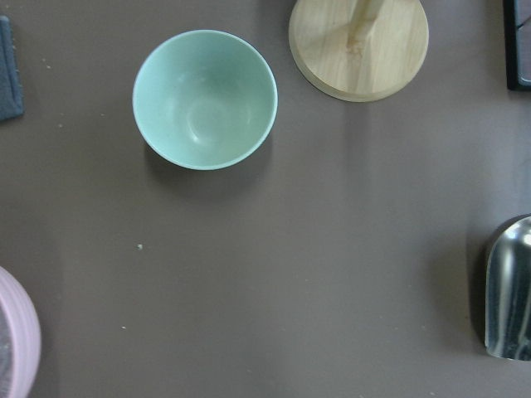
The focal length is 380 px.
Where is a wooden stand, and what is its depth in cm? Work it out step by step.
Position in the image: (358, 49)
Edges: (291, 50), (426, 50)
Size in the image = 426 − 291 = 135 px
Real size ≈ 14.4 cm
Distance = focal length × real size / size in the image = 380 × 14.4 / 135 = 40.5 cm
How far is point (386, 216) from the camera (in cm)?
40.2
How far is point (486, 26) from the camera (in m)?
0.42
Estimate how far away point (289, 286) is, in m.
0.40
